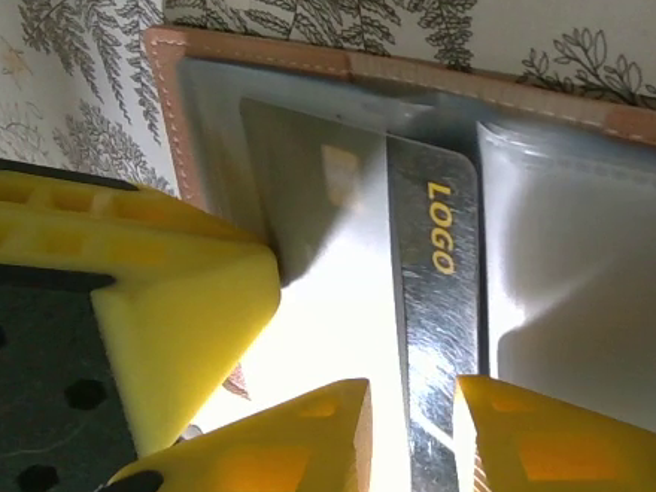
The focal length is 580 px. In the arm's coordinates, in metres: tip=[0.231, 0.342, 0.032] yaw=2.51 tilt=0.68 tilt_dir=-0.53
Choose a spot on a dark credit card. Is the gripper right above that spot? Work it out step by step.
Dark credit card: at (434, 333)
Where the gripper would land: (450, 366)
Gap right in the image ≈ -0.003 m
Gap up in the image ≈ 0.006 m
Image right, in the arm's axes = (cos(yaw), sin(yaw)) = (cos(2.51), sin(2.51)) = (-0.807, 0.590)
Image up, in the arm's axes = (-sin(yaw), cos(yaw)) = (-0.590, -0.807)
Move = gap right * image right + gap up * image up = -0.003 * (-0.807, 0.590) + 0.006 * (-0.590, -0.807) = (-0.001, -0.007) m
Goal = tip + move = (0.231, 0.342) + (-0.001, -0.007) = (0.230, 0.335) m
Length of the move = sqrt((-0.001)^2 + (-0.007)^2) = 0.007 m
Lined up (within 0.02 m)? 0.007 < 0.02, so yes
